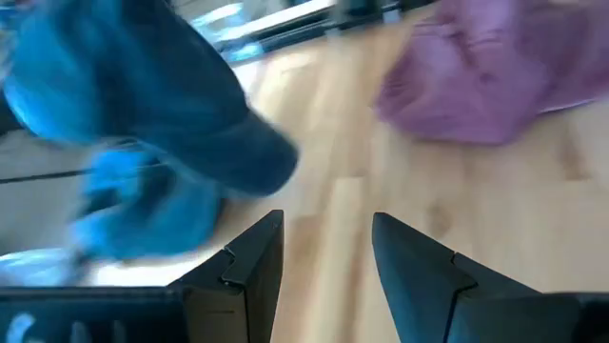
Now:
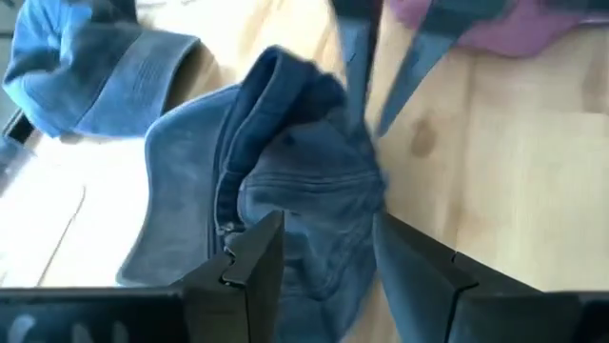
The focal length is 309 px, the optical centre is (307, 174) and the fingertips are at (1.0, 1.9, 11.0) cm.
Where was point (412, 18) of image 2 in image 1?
[404, 126]
